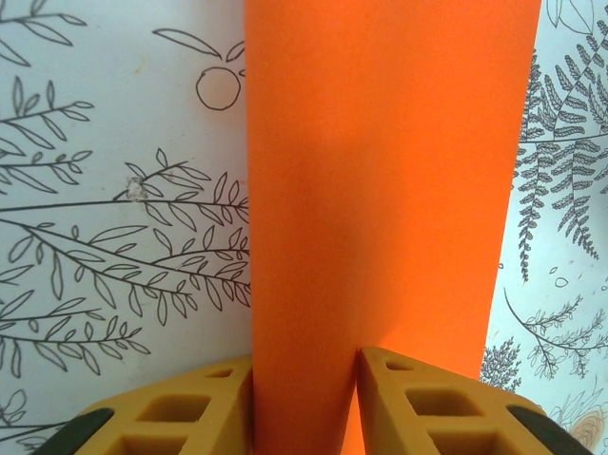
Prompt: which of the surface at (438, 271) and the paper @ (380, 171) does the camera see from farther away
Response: The surface at (438, 271)

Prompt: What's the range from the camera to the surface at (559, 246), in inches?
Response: 5.4 inches

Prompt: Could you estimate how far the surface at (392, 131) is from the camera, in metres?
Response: 0.083 metres

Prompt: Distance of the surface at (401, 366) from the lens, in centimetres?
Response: 8.1 centimetres

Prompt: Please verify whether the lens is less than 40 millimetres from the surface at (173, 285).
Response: No

